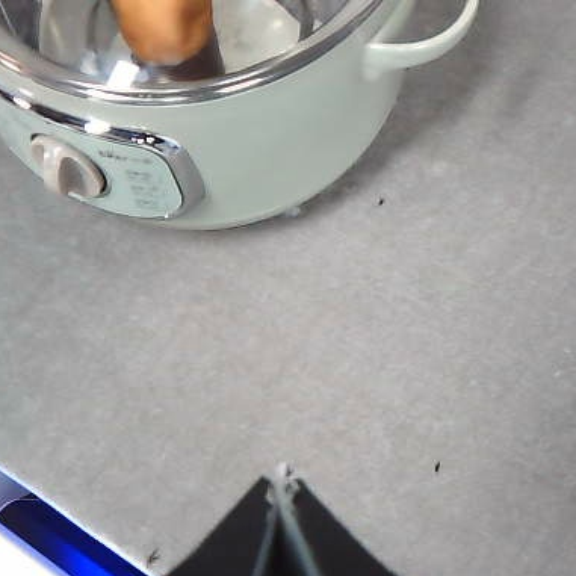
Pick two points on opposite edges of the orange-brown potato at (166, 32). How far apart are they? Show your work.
Actual size ≈ 4.9 cm
Edges: (123, 32), (212, 32)
Size in the image = 212 − 123 = 89 px
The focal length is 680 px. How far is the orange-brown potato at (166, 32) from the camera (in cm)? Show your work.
Depth = focal length × actual size / size in the image = 680 × 4.9 / 89 = 37.4 cm
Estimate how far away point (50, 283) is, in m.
0.419
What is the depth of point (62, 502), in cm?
38.1
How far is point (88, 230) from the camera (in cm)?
42.9
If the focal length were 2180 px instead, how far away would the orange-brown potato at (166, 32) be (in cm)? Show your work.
Depth = focal length × actual size / size in the image = 2180 × 4.9 / 89 = 120.0 cm
